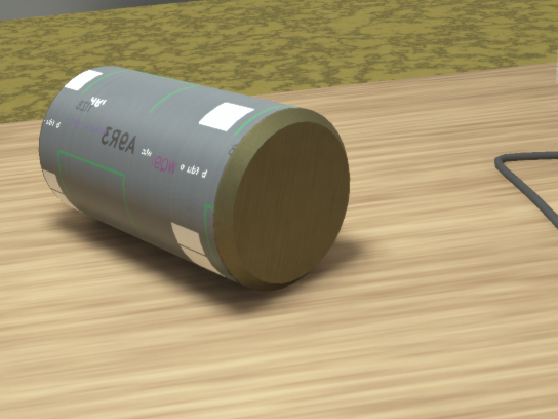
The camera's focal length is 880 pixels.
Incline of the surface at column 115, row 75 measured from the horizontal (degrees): 3
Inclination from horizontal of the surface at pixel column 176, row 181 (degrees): 67
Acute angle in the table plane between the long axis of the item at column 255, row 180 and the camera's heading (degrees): 43
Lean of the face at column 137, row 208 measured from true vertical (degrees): 7
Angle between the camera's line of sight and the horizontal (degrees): 23
